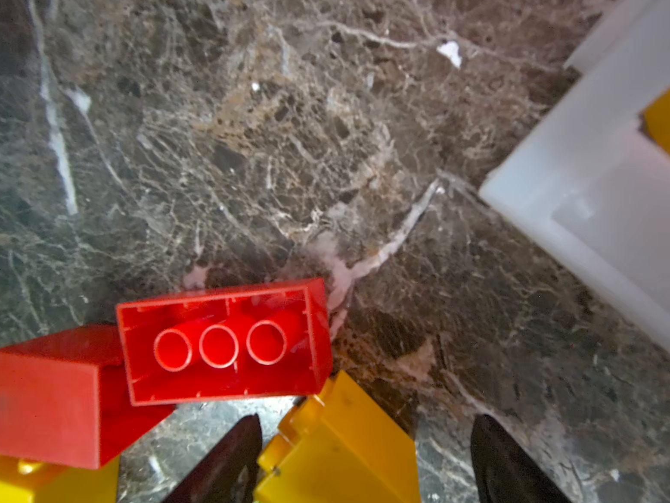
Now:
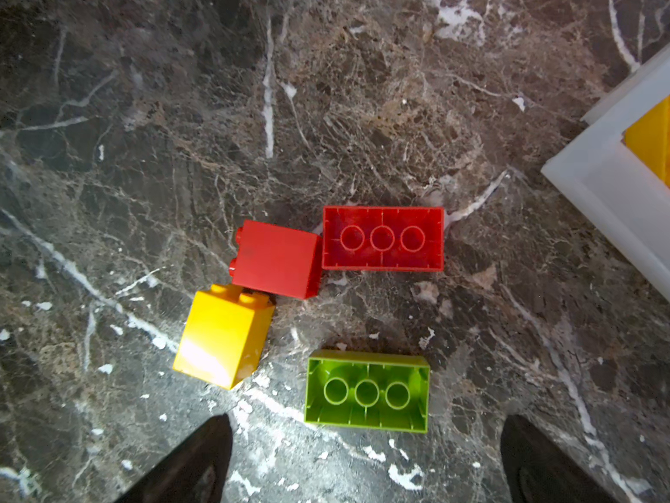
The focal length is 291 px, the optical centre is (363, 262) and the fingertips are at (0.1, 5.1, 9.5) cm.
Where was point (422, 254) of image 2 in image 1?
[283, 367]
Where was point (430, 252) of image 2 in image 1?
[296, 364]
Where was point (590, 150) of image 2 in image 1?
[573, 152]
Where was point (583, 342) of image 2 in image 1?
[585, 449]
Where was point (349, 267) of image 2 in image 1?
[173, 400]
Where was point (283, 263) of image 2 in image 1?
[56, 419]
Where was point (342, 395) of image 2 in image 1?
out of view
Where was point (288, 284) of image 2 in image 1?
[68, 449]
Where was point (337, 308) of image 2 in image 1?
[206, 426]
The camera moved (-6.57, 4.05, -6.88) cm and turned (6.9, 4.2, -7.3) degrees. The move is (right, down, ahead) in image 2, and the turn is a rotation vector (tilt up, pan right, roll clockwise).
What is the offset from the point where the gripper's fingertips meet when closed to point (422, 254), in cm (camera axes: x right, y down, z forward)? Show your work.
In image 1: (283, 367)
Lens distortion: small
With the camera's turn undone = (283, 367) rotated by (-6.9, -4.2, 7.3) degrees = (239, 398)
Shift in x = 239 - 422 = -183 px
Pixels from centre = 239 - 363 = -124 px
Depth = (focal length * move right - pixels from centre * move ahead) / shift = (291 * (-6.57) - (-124) * (-6.88)) / (-183) = (-1911.87 - 853.12) / (-183) = -2764.99 / (-183) = 15.1 cm
Right of the camera = (x - centre x) * depth / focal length = (422 - 363) * 15.1 / 291 = 3.1 cm
Down from the camera = (y - centre y) * depth / focal length = (254 - 262) * 15.1 / 291 = -0.4 cm
From the fingertips = (right, down, depth) - fingertips = (3.1, -0.4, 15.1) - (0.1, 5.1, 9.5) = (3.0, -5.5, 5.6) cm
Between the fingers? no
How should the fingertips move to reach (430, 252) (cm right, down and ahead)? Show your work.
In image 1: (296, 364)
Lens distortion: small
With the camera's turn undone = (296, 364) rotated by (-6.9, -4.2, 7.3) degrees = (253, 396)
Shift in x = 253 - 430 = -177 px
Pixels from centre = 253 - 363 = -110 px
Depth = (focal length * move right - pixels from centre * move ahead) / shift = (291 * (-6.57) - (-110) * (-6.88)) / (-177) = (-1911.87 - 756.8) / (-177) = -2668.67 / (-177) = 15.1 cm
Right of the camera = (x - centre x) * depth / focal length = (430 - 363) * 15.1 / 291 = 3.5 cm
Down from the camera = (y - centre y) * depth / focal length = (252 - 262) * 15.1 / 291 = -0.5 cm
From the fingertips = (right, down, depth) - fingertips = (3.5, -0.5, 15.1) - (0.1, 5.1, 9.5) = (3.4, -5.6, 5.6) cm
Between the fingers? no
